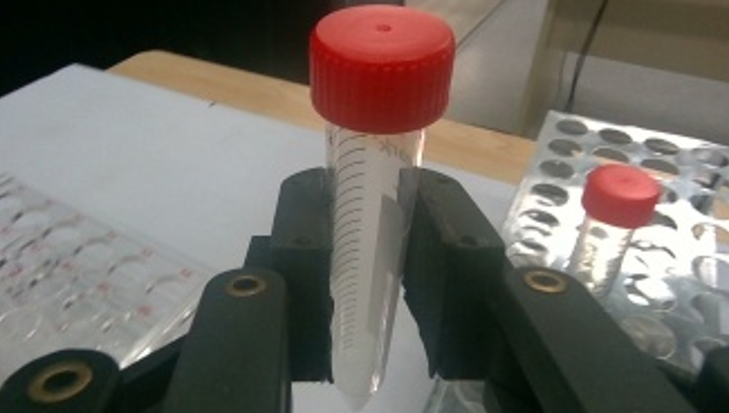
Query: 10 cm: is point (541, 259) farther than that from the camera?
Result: yes
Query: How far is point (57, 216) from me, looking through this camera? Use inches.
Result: The camera is 9.3 in from point (57, 216).
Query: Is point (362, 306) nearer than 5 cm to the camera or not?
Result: no
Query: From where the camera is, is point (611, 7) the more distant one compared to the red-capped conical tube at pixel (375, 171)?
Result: yes
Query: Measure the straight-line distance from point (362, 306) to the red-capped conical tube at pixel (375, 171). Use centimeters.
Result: approx 3.3 cm
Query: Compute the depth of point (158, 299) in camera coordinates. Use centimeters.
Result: I'd say 19.7 cm.
